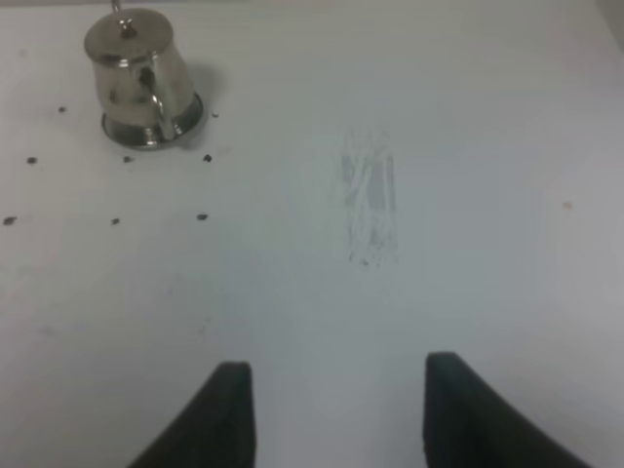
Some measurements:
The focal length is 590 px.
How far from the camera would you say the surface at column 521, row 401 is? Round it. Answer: Its depth is about 0.37 meters.
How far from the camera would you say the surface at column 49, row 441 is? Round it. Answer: Its depth is about 0.37 meters.
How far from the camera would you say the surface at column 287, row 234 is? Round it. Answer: Its depth is about 0.47 meters.
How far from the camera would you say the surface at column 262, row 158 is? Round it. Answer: Its depth is about 0.52 meters.
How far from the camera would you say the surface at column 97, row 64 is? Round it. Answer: Its depth is about 0.48 meters.
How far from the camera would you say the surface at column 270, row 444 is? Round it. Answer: Its depth is about 0.36 meters.
